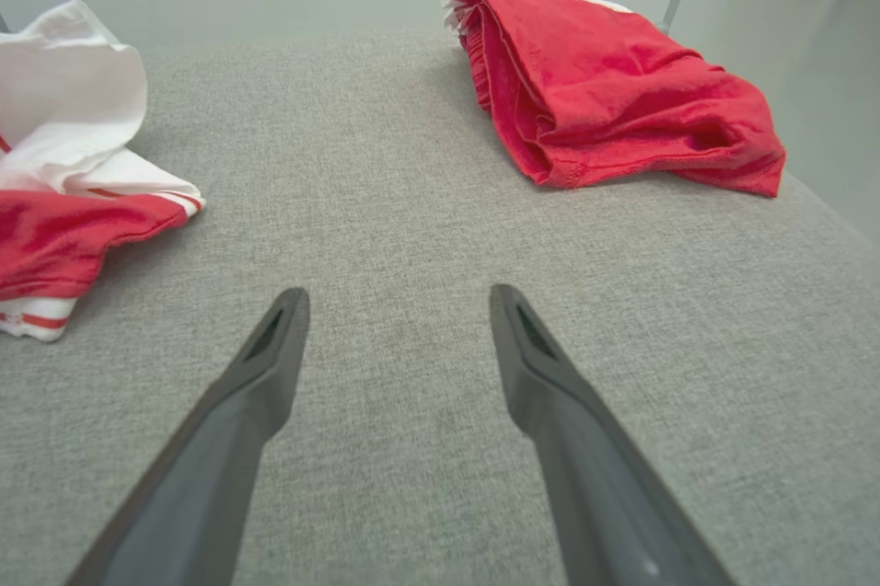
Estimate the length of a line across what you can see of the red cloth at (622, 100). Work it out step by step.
Real size ≈ 14.8 cm
Opposite edges: (472, 73), (774, 129)
Size in pixels = √((774 - 472)² + (129 - 73)²) = 307 px
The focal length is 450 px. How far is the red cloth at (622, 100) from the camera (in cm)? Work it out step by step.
Distance = focal length × real size / size in pixels = 450 × 14.8 / 307 = 21.7 cm
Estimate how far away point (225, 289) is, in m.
0.17
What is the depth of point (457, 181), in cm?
21.4
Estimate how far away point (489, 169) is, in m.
0.22
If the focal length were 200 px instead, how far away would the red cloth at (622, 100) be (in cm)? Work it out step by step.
Distance = focal length × real size / size in pixels = 200 × 14.8 / 307 = 9.6 cm
